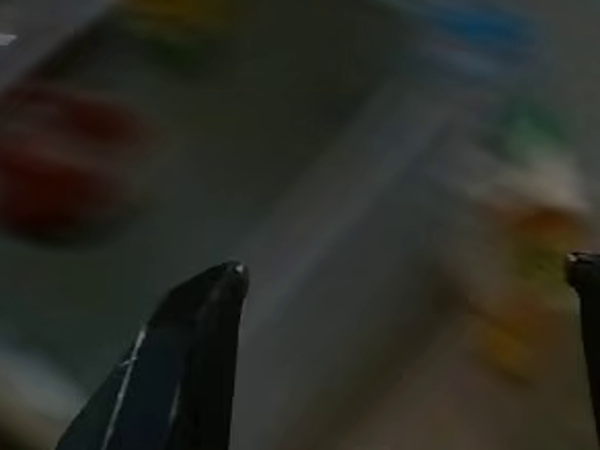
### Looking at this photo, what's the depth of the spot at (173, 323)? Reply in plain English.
The distance between the lens and the spot at (173, 323) is 3.7 in.

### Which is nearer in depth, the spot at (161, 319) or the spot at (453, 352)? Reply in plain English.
For the spot at (161, 319) versus the spot at (453, 352), closer to the camera is the spot at (161, 319).

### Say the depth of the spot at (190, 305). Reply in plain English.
The depth at the spot at (190, 305) is 3.8 in.

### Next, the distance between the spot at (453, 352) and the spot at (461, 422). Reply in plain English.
Taking depth into account, the spot at (453, 352) and the spot at (461, 422) are 2.7 in apart.

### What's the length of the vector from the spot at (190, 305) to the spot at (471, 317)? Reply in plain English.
A straight line from the spot at (190, 305) to the spot at (471, 317) would be 31.6 in long.

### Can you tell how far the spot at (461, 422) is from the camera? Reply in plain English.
The spot at (461, 422) lies at roughly 33.2 in from the camera.

